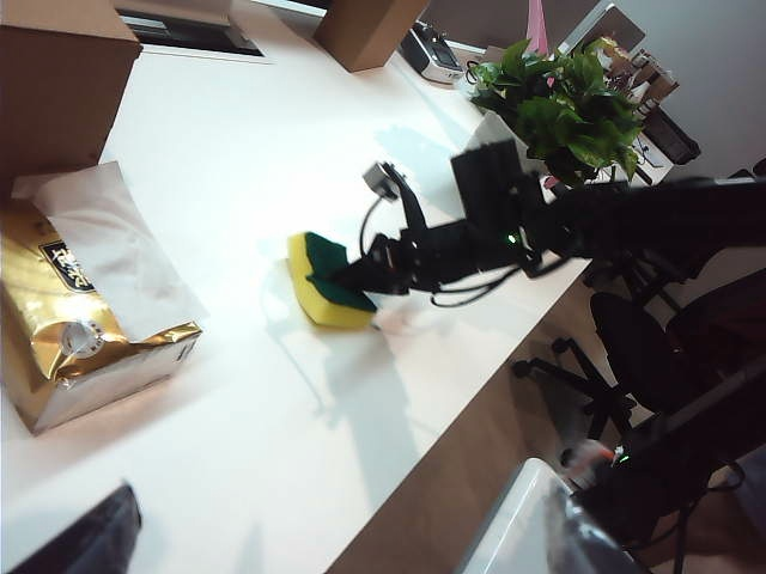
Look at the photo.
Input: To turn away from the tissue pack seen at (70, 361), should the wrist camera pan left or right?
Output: right
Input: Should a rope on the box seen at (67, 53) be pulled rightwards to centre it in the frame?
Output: yes
